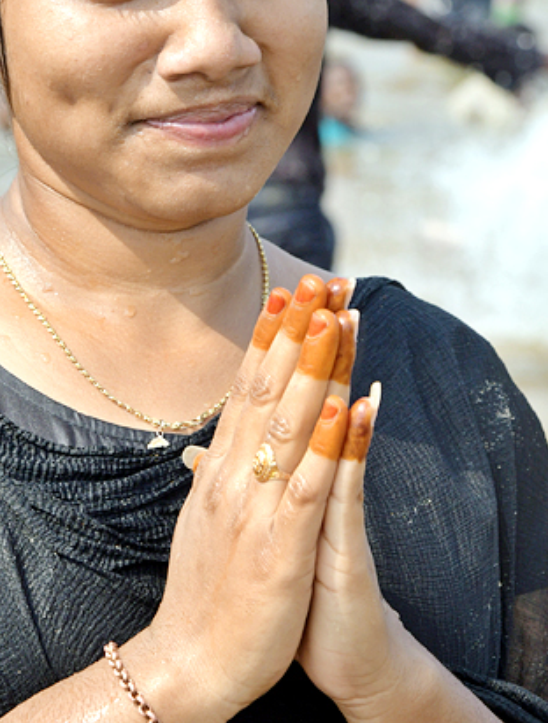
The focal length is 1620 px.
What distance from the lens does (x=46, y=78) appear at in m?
1.55

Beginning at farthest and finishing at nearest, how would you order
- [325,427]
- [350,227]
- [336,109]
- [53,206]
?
1. [336,109]
2. [350,227]
3. [53,206]
4. [325,427]

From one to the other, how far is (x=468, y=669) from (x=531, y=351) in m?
5.54

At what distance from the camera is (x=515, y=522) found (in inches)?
69.7

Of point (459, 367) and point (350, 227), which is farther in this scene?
point (350, 227)

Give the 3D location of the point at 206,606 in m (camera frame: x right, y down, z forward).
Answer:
(-0.06, 0.22, 1.45)

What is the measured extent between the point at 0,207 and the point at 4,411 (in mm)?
313

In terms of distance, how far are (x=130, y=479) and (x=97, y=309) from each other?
9.2 inches

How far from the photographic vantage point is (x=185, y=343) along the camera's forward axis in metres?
1.78

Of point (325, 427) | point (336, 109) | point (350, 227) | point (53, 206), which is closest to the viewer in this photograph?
point (325, 427)

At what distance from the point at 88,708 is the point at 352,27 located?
2.88 metres

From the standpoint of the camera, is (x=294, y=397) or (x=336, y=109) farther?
(x=336, y=109)

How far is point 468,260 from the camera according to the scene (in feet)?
26.8

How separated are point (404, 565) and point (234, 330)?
0.33m

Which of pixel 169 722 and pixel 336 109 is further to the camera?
pixel 336 109

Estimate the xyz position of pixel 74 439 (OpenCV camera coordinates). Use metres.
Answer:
(-0.20, 0.08, 1.64)

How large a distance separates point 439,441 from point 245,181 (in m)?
0.37

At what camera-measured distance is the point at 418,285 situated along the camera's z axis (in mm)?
7875

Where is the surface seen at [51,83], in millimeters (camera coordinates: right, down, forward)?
(-215, -269, 1547)

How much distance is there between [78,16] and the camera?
152 centimetres

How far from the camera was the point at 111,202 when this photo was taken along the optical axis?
1.65 meters

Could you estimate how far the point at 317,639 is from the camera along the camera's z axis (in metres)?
1.49

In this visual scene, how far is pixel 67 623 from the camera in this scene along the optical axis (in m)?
1.55
